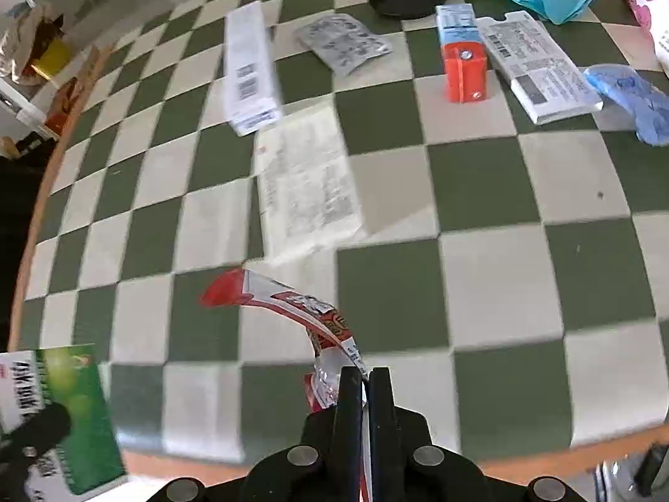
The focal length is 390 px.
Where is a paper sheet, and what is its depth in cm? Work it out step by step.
Position in the image: (307, 182)
Endpoints: (258, 195), (351, 171)
Apparent span = sqrt((351 - 258)^2 + (195 - 171)^2) = 96 px
True span: about 7.6 cm
Depth = focal length * true span / apparent span = 390 * 7.6 / 96 = 30.9 cm
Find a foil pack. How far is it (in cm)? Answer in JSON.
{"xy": [344, 39], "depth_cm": 34.3}
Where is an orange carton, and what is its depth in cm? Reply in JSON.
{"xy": [463, 61], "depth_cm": 25.6}
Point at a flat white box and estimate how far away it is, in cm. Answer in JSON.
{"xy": [540, 65], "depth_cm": 28.4}
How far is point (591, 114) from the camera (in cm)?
26.4
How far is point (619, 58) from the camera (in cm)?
27.9
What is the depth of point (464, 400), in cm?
22.0
